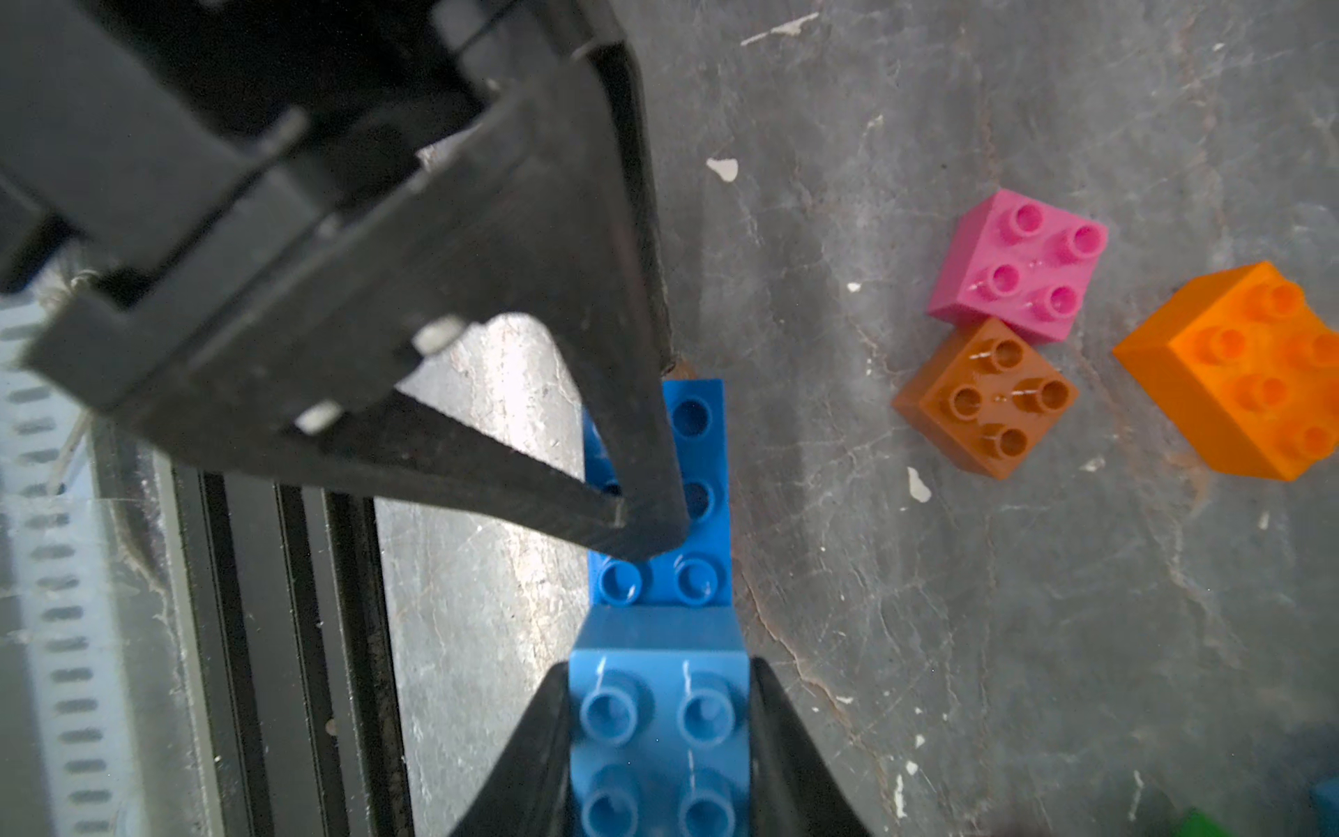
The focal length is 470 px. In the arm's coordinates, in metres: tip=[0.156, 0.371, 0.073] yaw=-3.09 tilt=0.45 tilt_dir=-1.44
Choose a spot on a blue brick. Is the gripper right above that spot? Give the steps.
Blue brick: pixel (656, 731)
Where the gripper would land: (659, 685)
Offset right in the picture ≈ 0.000 m
Offset up in the picture ≈ 0.002 m
Picture right, in the arm's axes = (cos(yaw), sin(yaw)) = (cos(-3.09), sin(-3.09)) = (-0.999, -0.052)
Picture up, in the arm's axes = (-sin(yaw), cos(yaw)) = (0.052, -0.999)
Move = offset right × picture right + offset up × picture up = 0.000 × (-0.999, -0.052) + 0.002 × (0.052, -0.999) = (0.000, -0.002) m
Goal = tip + move = (0.156, 0.371) + (0.000, -0.002) = (0.156, 0.369) m
Length of the move = √(0.000² + (-0.002)²) = 0.002 m
Lined up (within 0.02 m)? 0.002 < 0.02, so yes
